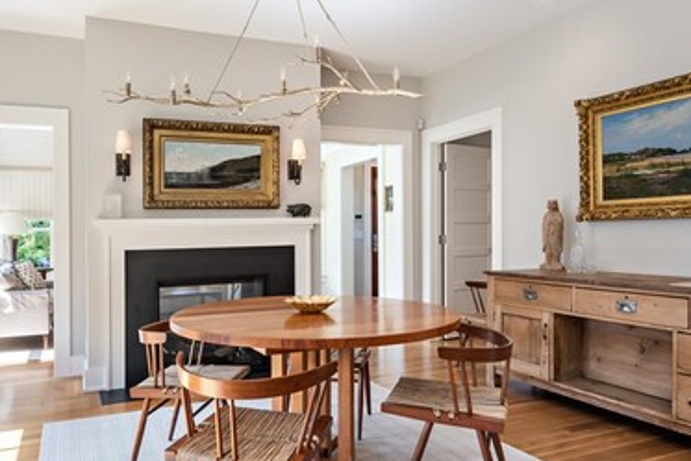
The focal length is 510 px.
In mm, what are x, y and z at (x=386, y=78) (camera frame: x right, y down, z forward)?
(382, -1611, 5513)

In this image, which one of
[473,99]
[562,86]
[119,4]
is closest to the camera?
[119,4]

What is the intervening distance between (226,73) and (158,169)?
1.02 metres

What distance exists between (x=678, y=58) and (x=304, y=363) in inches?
119

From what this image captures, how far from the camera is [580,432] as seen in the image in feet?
10.5

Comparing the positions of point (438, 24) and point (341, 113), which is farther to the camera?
point (341, 113)

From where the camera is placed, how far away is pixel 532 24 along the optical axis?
443 cm

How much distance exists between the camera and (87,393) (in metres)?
3.50

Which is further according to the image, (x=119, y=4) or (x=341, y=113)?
(x=341, y=113)

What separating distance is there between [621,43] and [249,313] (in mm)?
3219

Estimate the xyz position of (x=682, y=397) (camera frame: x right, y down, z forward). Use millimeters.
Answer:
(1684, 855, 2938)

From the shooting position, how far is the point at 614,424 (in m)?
3.36

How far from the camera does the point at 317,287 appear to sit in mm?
4557

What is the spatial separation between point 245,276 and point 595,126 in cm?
283

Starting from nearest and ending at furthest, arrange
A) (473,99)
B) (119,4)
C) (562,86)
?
(119,4)
(562,86)
(473,99)

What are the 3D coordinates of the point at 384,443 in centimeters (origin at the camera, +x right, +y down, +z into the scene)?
(19, 117, 287)

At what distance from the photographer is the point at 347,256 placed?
7843 millimetres

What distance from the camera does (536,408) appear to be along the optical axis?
3602mm

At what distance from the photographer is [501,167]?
477 cm

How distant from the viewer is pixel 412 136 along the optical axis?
5660 millimetres

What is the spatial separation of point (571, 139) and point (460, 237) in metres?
1.82

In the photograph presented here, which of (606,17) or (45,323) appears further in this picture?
(45,323)

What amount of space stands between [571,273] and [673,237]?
23.7 inches
